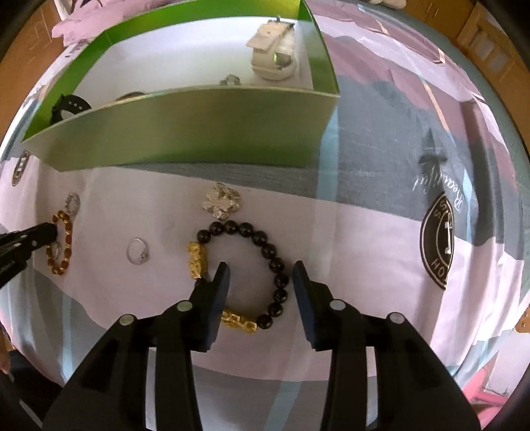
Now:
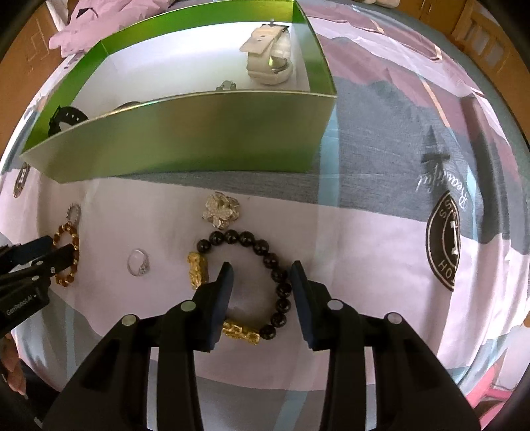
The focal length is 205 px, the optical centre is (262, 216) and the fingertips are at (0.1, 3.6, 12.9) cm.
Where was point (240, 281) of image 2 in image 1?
[238, 271]
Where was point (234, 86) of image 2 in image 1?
[238, 81]
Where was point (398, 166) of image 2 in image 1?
[396, 165]
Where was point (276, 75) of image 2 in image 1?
[280, 71]
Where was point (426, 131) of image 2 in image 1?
[425, 133]
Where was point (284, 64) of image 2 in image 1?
[288, 61]
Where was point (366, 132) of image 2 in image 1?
[366, 130]
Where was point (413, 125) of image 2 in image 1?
[413, 126]
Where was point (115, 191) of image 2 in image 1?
[115, 180]
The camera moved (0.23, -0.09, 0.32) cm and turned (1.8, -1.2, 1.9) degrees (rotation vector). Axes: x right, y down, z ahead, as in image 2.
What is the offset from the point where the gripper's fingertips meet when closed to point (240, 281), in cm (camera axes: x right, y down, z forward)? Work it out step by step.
In image 1: (238, 271)
Lens distortion: small
With the camera's turn undone = (238, 271) rotated by (-1.8, 1.2, -1.9) degrees = (244, 279)
Parallax in x = 244 − 240 = 4 px, too small to triangulate
Estimated depth ≈ 11.9 cm
Right of the camera ≈ -1.3 cm
Down from the camera ≈ 4.0 cm
Offset = (right, down, depth) − fingertips = (-1.3, 4.0, 11.9) − (0.1, 3.6, 12.9) = (-1.4, 0.4, -1.0) cm
Between the fingers? yes
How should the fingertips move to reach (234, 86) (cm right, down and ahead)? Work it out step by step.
In image 1: (238, 81)
Lens distortion: too large to triangulate
Estimated depth ≈ 14.5 cm
Right of the camera ≈ -2.3 cm
Down from the camera ≈ -10.8 cm
Offset = (right, down, depth) − fingertips = (-2.3, -10.8, 14.5) − (0.1, 3.6, 12.9) = (-2.4, -14.4, 1.6) cm
Between the fingers? no
